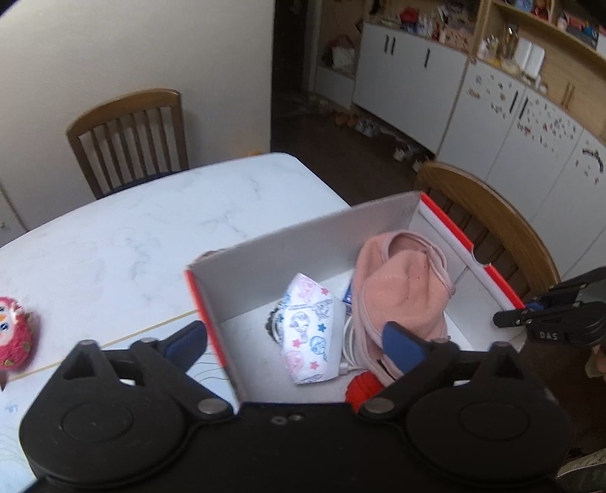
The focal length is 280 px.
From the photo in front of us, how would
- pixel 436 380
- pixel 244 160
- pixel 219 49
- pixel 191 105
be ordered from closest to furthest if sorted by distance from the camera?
pixel 436 380, pixel 244 160, pixel 219 49, pixel 191 105

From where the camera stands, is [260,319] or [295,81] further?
[295,81]

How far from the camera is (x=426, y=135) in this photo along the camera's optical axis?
69.36 inches

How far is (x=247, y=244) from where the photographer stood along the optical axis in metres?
0.243

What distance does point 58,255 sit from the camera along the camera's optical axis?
341 millimetres

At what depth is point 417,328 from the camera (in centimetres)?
22.8

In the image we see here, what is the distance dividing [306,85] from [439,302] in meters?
3.057

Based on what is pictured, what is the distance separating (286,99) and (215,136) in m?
1.797

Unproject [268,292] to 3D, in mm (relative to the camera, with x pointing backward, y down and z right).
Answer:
(-310, 39, -35)

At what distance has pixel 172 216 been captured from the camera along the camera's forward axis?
409 mm

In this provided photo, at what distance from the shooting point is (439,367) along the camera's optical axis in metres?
0.074

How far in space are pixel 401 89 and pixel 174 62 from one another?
163.6 cm

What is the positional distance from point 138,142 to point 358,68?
1.971 m

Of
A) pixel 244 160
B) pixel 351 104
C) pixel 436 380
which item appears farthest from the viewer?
pixel 351 104

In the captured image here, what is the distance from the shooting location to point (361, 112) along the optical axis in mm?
2302

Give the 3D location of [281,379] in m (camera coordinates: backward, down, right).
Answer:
(-0.272, 0.126, -0.019)

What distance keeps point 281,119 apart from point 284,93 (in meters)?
0.596

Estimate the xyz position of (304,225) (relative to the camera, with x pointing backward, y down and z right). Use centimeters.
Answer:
(-26.3, -3.0, 0.4)

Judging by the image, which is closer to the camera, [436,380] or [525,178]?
[436,380]

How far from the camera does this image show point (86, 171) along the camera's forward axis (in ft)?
2.654

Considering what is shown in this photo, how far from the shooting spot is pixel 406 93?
5.663 feet

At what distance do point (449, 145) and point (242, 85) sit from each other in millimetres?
1400
